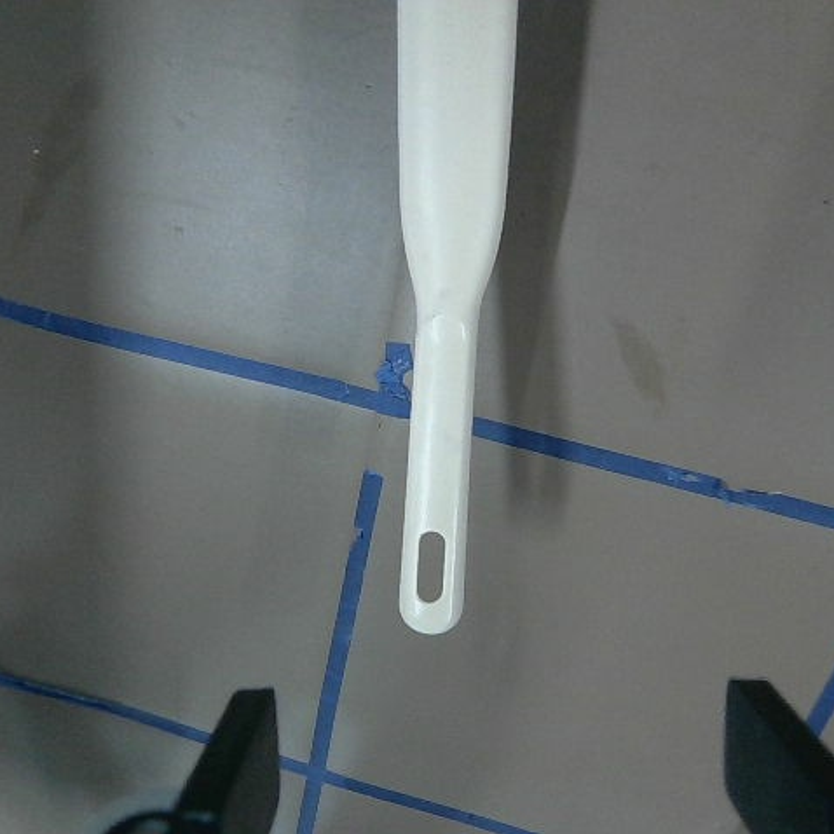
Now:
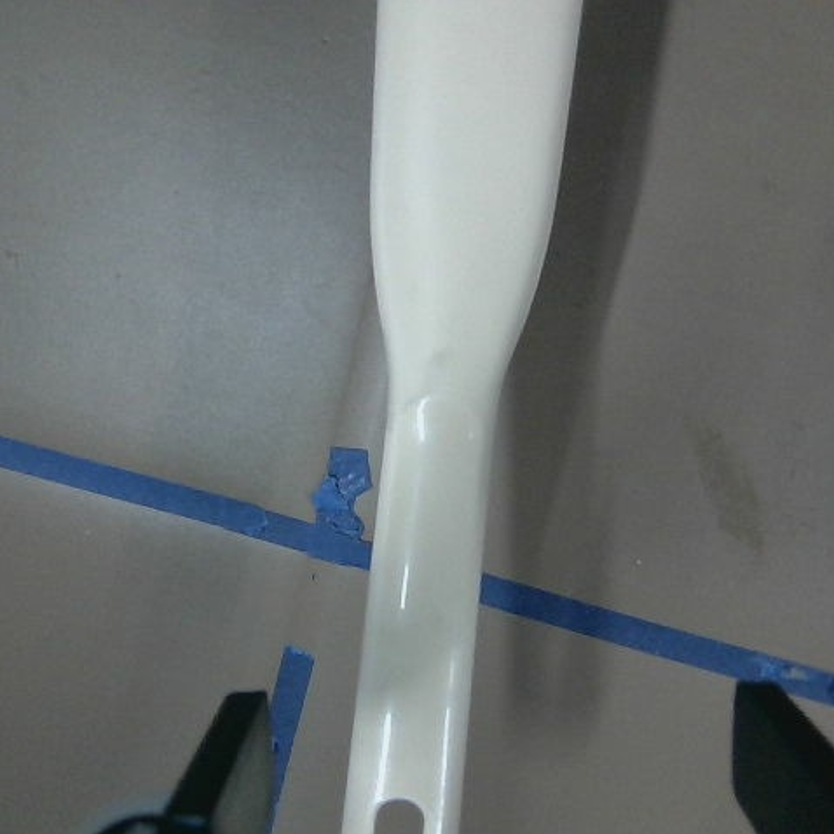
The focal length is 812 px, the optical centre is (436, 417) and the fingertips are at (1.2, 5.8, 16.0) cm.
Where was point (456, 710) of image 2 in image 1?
[461, 488]
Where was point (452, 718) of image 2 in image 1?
[459, 492]
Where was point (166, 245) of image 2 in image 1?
[276, 218]
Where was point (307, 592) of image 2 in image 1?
[376, 435]
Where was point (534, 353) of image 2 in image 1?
[512, 277]
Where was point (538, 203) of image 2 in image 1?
[495, 198]
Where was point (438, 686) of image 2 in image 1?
[451, 474]
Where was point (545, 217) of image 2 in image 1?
[500, 206]
